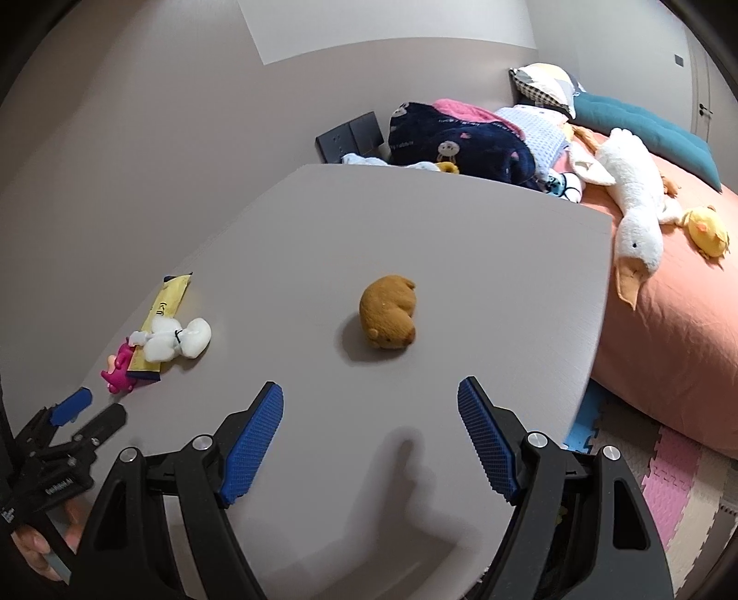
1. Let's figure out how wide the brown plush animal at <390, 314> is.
About 3.3 centimeters.
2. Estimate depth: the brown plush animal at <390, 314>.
About 16.6 centimeters from the camera.
